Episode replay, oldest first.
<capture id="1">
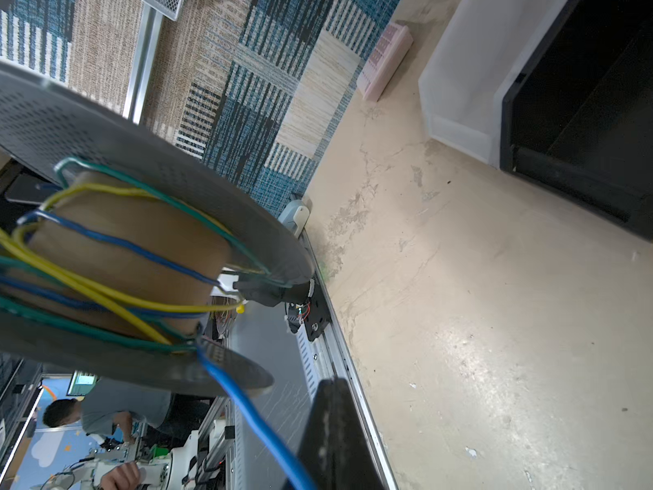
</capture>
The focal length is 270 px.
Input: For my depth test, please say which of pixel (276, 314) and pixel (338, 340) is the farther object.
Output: pixel (276, 314)
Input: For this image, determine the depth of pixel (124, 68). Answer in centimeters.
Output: approximately 54.6 cm
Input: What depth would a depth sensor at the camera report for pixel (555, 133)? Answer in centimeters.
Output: approximately 24.3 cm
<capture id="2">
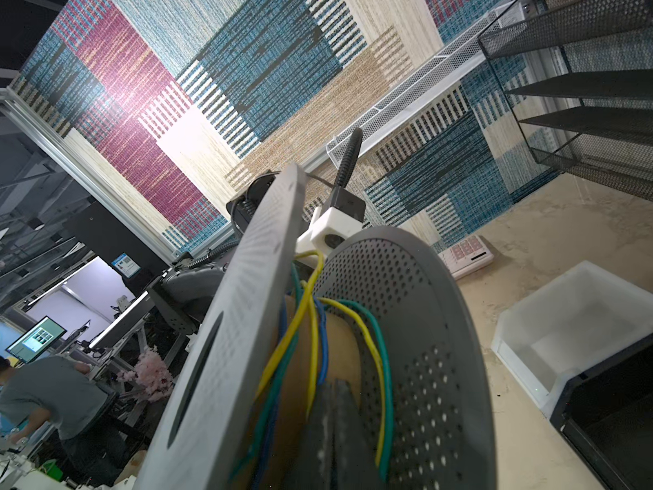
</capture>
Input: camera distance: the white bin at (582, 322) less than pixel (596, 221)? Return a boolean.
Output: true
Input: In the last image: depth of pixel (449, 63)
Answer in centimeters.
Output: approximately 57.3 cm
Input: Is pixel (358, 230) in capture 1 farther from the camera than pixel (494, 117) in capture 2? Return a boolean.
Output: false
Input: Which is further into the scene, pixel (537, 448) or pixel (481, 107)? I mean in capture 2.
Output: pixel (481, 107)
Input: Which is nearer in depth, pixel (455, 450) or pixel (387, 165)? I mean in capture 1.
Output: pixel (455, 450)
